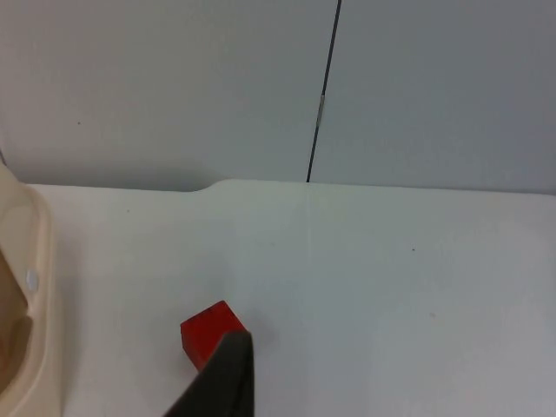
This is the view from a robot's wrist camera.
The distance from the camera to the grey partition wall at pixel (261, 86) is 612 mm.
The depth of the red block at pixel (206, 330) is 509 mm.
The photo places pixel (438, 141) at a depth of 678 mm.
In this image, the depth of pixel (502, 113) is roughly 645 mm.
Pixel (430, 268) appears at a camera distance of 649 mm.
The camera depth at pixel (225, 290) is 603 mm.
